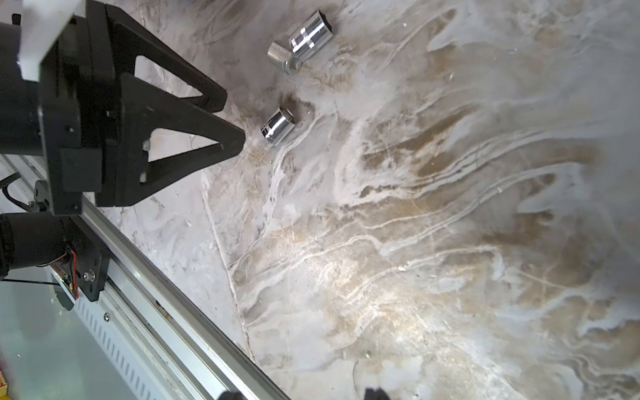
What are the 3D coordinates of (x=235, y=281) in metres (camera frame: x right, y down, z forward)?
(-0.071, 0.064, 0.264)

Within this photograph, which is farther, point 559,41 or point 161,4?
point 161,4

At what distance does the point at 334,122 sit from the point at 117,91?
0.406 feet

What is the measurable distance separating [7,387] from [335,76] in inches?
31.54

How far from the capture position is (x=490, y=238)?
172 millimetres

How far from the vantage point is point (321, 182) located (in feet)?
0.732

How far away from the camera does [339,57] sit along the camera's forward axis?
0.709 feet

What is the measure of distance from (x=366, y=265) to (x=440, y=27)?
5.21 inches

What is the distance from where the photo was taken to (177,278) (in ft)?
0.993

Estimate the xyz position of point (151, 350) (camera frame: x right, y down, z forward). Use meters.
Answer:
(-0.178, 0.147, 0.325)

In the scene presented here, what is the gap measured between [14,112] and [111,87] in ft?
0.135

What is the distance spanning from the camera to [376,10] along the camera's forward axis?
0.203 meters

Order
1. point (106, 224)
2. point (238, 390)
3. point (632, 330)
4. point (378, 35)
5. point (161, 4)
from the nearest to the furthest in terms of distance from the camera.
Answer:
point (632, 330) < point (378, 35) < point (238, 390) < point (161, 4) < point (106, 224)

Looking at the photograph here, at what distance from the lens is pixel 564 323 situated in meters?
0.157

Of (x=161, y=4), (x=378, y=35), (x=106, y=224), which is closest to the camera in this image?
(x=378, y=35)

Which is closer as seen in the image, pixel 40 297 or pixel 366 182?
pixel 366 182

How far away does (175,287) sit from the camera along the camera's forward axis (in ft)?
1.019

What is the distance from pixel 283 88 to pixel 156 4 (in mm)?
177

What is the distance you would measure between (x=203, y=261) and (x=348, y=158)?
0.161 meters

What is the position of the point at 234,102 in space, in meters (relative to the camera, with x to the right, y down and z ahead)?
(-0.069, -0.072, 0.263)

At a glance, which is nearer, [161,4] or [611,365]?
[611,365]

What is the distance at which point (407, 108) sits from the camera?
194mm

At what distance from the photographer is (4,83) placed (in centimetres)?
13.3
